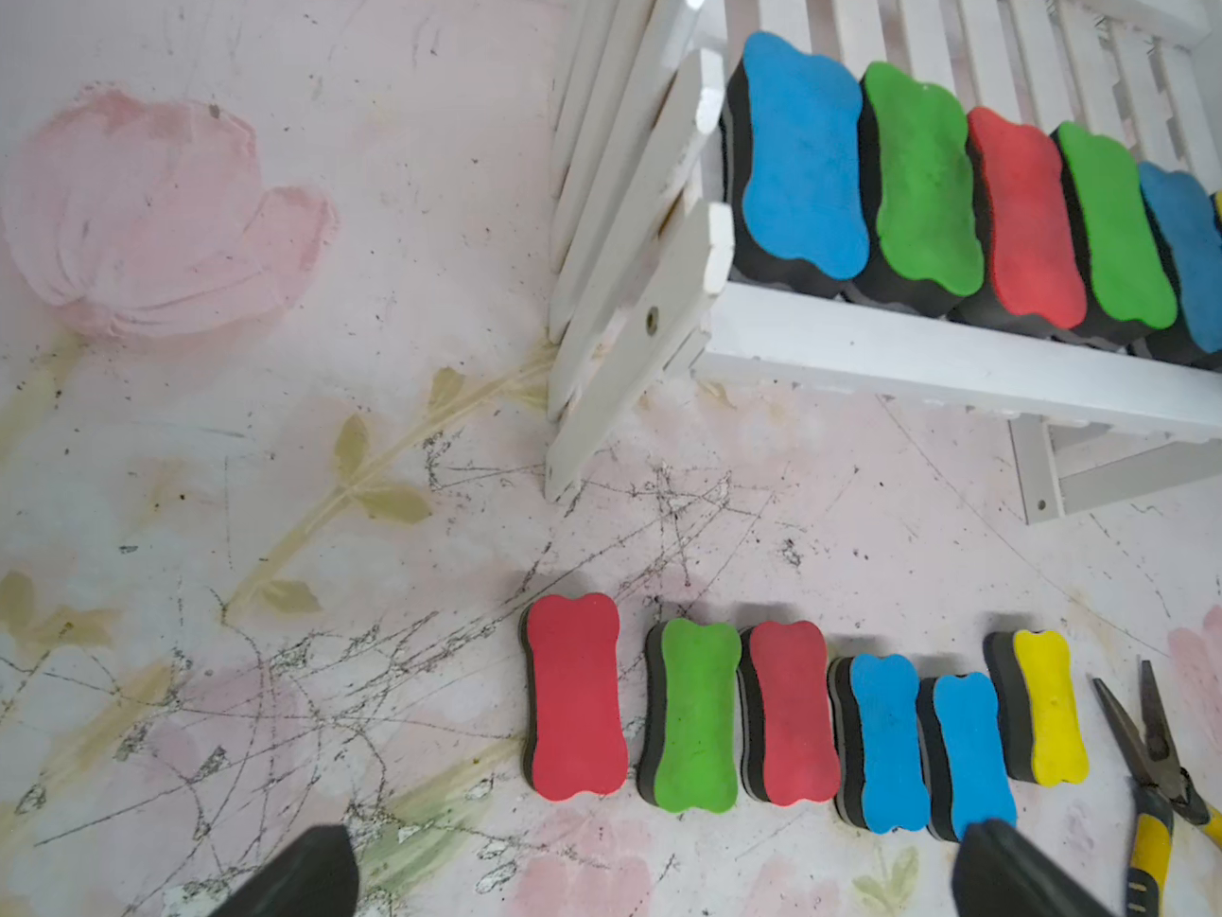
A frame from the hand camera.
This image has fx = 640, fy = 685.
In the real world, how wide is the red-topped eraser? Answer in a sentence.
Measured across, the red-topped eraser comes to 3.5 cm.
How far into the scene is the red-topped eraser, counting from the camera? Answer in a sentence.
The camera sees the red-topped eraser at a depth of 24.7 cm.
